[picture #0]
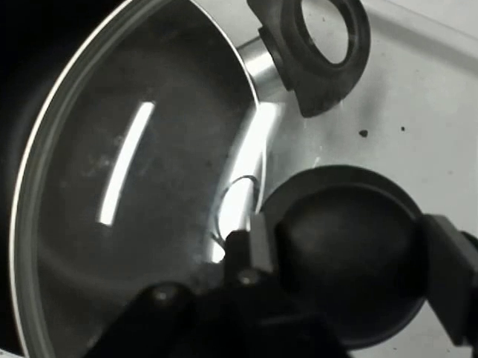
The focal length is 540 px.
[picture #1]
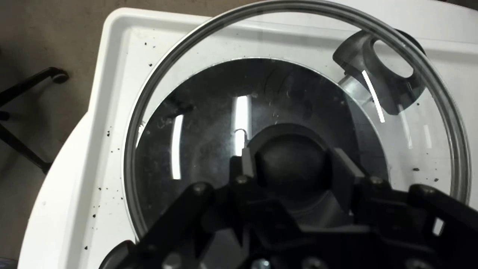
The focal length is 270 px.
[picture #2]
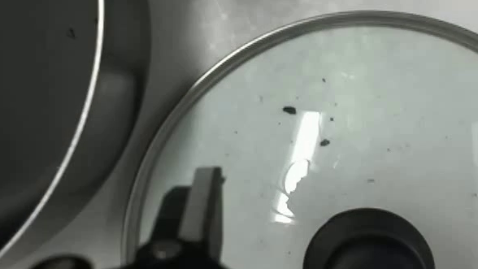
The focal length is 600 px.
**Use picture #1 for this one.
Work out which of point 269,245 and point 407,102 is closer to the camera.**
Point 269,245.

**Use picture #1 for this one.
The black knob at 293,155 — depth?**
153 millimetres.

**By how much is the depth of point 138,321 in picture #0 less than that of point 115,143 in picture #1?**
286 millimetres.

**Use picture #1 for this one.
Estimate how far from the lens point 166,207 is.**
216 millimetres.

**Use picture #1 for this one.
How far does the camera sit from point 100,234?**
395 millimetres.

